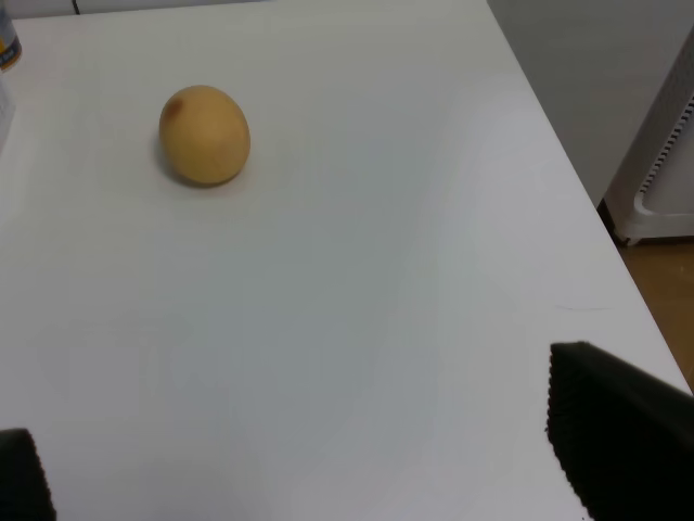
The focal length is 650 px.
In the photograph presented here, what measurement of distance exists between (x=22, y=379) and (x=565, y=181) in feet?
1.11

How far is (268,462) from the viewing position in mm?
302

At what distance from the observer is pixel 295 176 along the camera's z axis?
0.43m

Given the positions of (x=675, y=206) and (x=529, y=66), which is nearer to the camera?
(x=529, y=66)

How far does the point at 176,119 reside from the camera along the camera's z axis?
38.4cm

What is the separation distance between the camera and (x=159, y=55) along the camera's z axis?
0.51 metres

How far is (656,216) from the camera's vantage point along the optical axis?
1.20 meters

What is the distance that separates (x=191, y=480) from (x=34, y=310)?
0.14 metres

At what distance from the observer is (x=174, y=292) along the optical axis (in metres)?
0.36

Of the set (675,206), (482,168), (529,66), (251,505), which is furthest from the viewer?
(675,206)

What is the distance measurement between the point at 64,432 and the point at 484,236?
252 millimetres

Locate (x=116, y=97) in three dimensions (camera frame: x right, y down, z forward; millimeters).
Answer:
(-165, -121, 478)

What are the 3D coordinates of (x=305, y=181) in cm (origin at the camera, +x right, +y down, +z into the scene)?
(-2.5, -5.4, 42.5)

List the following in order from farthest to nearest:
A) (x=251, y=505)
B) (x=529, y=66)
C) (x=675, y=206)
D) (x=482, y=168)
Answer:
(x=675, y=206) > (x=529, y=66) > (x=482, y=168) > (x=251, y=505)

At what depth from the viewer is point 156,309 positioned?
35.7 centimetres

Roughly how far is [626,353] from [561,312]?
0.04m

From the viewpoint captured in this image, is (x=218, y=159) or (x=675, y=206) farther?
(x=675, y=206)

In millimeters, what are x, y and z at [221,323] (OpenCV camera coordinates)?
(-66, 32, 352)

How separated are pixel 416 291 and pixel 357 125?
5.96 inches

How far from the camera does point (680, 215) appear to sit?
46.91 inches

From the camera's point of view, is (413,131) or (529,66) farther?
(529,66)

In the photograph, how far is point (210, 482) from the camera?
296mm

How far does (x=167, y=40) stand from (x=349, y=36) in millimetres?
146
